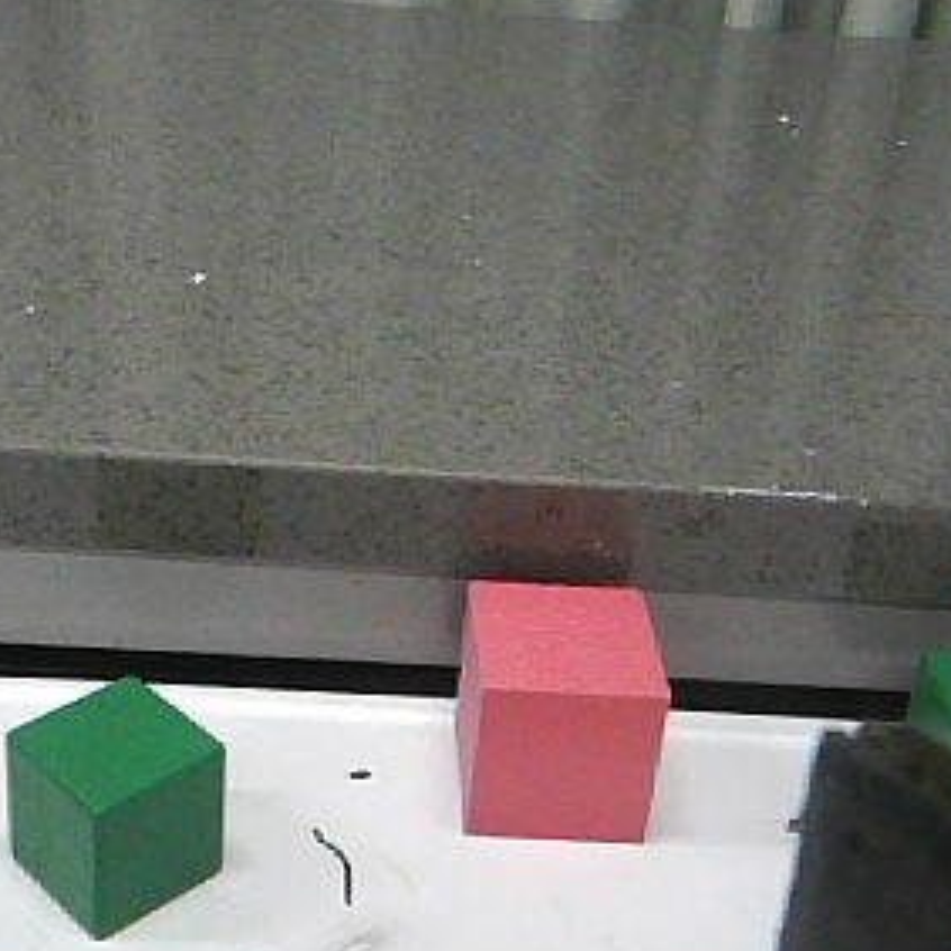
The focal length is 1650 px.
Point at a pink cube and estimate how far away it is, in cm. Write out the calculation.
Position in the image: (564, 696)
Opposite edges: (556, 838), (570, 589)
Span in pixels = sqrt((570 - 556)^2 + (838 - 589)^2) = 249 px
Physical span: about 8.2 cm
Distance from the camera = focal length * physical span / span in pixels = 1650 * 8.2 / 249 = 54.3 cm
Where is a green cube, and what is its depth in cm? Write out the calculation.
Position in the image: (116, 777)
Opposite edges: (70, 706), (167, 899)
Span in pixels = sqrt((167 - 70)^2 + (899 - 706)^2) = 216 px
Physical span: about 6.6 cm
Distance from the camera = focal length * physical span / span in pixels = 1650 * 6.6 / 216 = 50.4 cm
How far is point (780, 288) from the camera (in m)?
0.73
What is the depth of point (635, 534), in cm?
57.7
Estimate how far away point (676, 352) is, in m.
0.66
